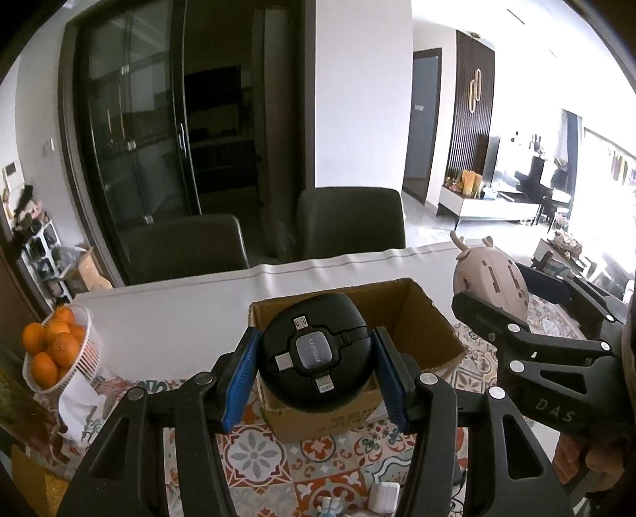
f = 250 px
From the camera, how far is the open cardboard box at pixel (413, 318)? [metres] 0.34 m.
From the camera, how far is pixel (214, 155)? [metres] 2.69 m.
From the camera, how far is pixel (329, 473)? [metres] 0.25 m.
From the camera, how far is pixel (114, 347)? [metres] 0.38 m.
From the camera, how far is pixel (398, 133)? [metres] 1.27 m.
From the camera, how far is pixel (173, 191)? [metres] 1.26 m.
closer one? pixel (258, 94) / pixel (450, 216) Pixel (258, 94).
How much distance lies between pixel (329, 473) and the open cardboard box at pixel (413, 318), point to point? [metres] 0.26 m.
